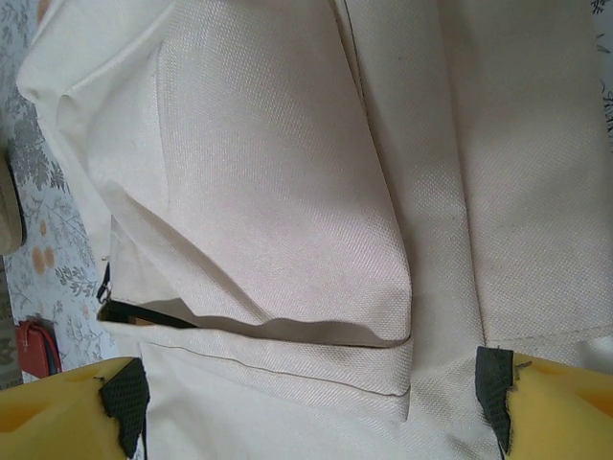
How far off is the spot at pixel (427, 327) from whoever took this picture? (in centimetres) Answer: I'd say 15.1 centimetres.
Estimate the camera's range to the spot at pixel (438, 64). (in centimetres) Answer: 12.5 centimetres.
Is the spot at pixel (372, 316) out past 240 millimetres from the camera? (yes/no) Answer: No
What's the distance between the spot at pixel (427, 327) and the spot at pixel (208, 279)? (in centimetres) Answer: I get 10.2 centimetres.
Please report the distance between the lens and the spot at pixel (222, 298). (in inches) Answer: The depth is 6.9 inches.
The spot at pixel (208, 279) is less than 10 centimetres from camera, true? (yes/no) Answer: No
